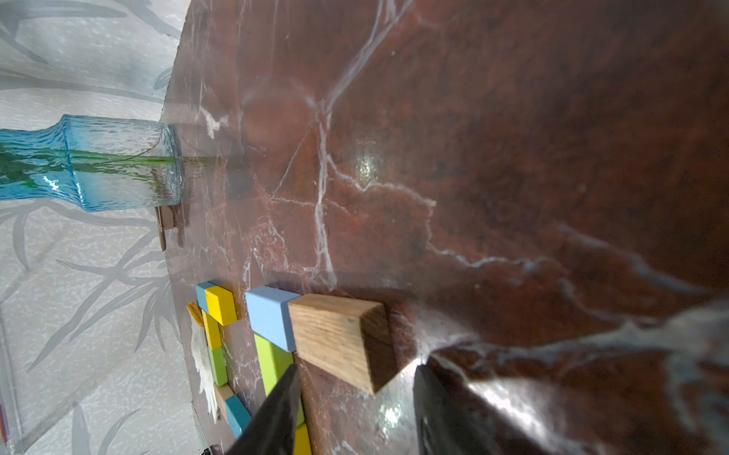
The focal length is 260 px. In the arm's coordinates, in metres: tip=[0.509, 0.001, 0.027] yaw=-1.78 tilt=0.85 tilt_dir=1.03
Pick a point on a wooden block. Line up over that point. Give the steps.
Wooden block: pixel (340, 339)
Where the gripper would land: (370, 366)
Gap right in the image ≈ -0.015 m
Gap up in the image ≈ 0.004 m
Image right, in the arm's axes = (cos(yaw), sin(yaw)) = (cos(-1.78), sin(-1.78)) = (-0.208, -0.978)
Image up, in the arm's axes = (-sin(yaw), cos(yaw)) = (0.978, -0.208)
Move = gap right * image right + gap up * image up = -0.015 * (-0.208, -0.978) + 0.004 * (0.978, -0.208) = (0.007, 0.014) m
New position = tip + move = (0.509, 0.001) + (0.007, 0.014) = (0.516, 0.015) m
Length of the move = sqrt(0.007^2 + 0.014^2) = 0.016 m
Lined up already (within 0.02 m)? 0.016 < 0.02, so yes
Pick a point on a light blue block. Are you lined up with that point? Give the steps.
Light blue block: pixel (270, 317)
Where the gripper would land: (370, 366)
Gap right in the image ≈ -0.084 m
Gap up in the image ≈ -0.017 m (measured in the arm's xy plane; from this camera angle, the point appears above the landing spot)
Image right, in the arm's axes = (cos(yaw), sin(yaw)) = (cos(-1.78), sin(-1.78)) = (-0.208, -0.978)
Image up, in the arm's axes = (-sin(yaw), cos(yaw)) = (0.978, -0.208)
Move = gap right * image right + gap up * image up = -0.084 * (-0.208, -0.978) + (-0.017) * (0.978, -0.208) = (0.001, 0.086) m
New position = tip + move = (0.509, 0.001) + (0.001, 0.086) = (0.510, 0.087) m
Length of the move = sqrt(0.001^2 + 0.086^2) = 0.086 m
Lined up (within 0.02 m)? 0.086 >= 0.02, so no
